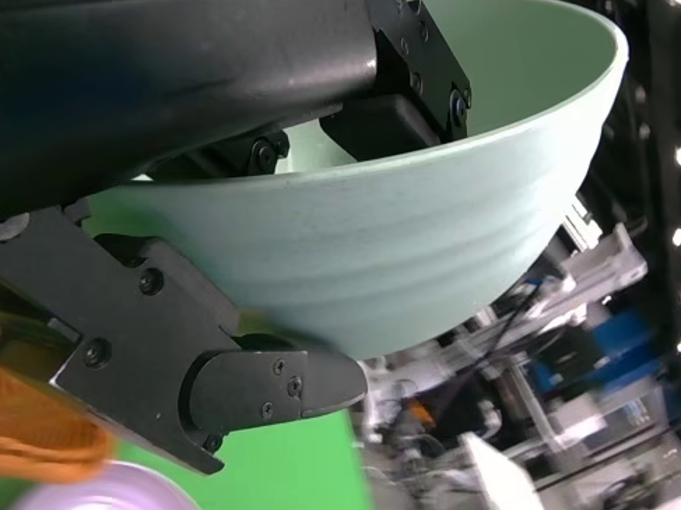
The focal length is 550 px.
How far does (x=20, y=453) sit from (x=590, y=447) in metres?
6.103

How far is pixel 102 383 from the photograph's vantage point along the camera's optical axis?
95 millimetres

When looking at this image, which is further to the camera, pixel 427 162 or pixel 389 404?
pixel 389 404

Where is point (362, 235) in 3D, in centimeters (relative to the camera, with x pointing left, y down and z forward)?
(-0.5, -0.4, 12.2)

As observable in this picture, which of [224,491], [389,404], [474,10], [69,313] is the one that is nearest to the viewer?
[69,313]

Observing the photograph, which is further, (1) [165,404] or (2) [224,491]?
(2) [224,491]

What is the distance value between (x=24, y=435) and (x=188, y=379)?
0.924 ft

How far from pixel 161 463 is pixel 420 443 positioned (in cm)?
257.5

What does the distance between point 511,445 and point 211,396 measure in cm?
332.3

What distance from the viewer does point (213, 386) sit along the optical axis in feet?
0.359

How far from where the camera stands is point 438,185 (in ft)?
0.392

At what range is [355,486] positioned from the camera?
2.391ft

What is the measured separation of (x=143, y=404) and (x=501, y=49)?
0.219 metres

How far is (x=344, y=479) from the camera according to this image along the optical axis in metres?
0.712

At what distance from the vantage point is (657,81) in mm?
4297

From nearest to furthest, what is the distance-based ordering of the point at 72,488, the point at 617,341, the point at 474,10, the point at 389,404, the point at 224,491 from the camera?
the point at 474,10 < the point at 72,488 < the point at 224,491 < the point at 389,404 < the point at 617,341

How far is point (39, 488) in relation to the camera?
347 millimetres

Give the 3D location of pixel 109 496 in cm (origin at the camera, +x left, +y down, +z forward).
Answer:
(15.8, 16.7, 39.4)

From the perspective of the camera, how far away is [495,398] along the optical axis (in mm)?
3049

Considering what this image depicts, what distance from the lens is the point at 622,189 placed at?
596.1 cm

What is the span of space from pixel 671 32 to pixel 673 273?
3.061 metres

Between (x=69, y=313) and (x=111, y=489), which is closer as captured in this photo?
(x=69, y=313)

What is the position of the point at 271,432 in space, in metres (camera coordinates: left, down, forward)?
(0.076, 0.200, 0.631)
